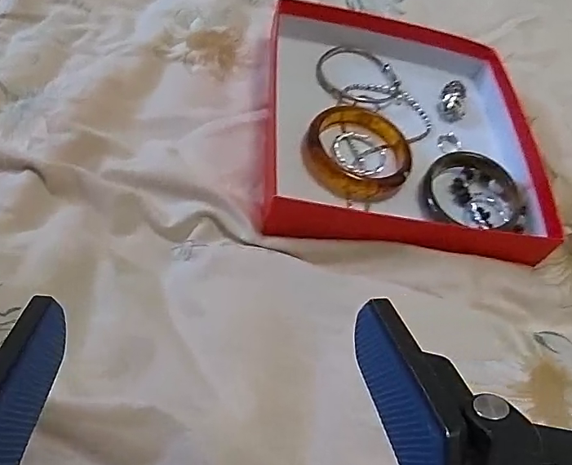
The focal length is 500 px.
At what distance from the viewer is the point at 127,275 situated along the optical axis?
26.2 centimetres

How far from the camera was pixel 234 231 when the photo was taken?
293mm

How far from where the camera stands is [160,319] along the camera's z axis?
25.2 centimetres

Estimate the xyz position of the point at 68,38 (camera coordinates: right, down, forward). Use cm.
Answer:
(-17.8, -16.0, 36.7)

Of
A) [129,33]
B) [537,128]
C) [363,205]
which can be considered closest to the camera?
[363,205]

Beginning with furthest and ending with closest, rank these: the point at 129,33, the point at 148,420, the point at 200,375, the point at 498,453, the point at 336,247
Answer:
1. the point at 129,33
2. the point at 336,247
3. the point at 200,375
4. the point at 148,420
5. the point at 498,453

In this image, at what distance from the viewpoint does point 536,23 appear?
0.527 metres

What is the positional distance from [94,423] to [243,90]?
26.2 centimetres

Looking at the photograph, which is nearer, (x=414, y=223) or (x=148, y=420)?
(x=148, y=420)

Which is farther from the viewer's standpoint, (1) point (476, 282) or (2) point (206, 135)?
(2) point (206, 135)

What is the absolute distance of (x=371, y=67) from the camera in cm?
41.2

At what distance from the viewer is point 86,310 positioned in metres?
0.243

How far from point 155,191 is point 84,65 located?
0.138 m

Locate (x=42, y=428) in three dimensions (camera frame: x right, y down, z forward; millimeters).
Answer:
(-106, 93, 197)

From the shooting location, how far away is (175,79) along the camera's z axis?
1.183ft

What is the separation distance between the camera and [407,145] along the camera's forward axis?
35.0 centimetres

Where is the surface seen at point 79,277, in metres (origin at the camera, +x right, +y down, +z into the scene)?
(-0.108, 0.026, 0.249)

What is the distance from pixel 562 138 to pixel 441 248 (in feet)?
0.718

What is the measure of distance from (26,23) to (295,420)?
38.3cm

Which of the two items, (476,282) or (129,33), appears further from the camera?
(129,33)

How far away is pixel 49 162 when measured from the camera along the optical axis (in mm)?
283

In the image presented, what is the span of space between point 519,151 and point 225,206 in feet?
0.785

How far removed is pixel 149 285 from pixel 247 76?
196 mm
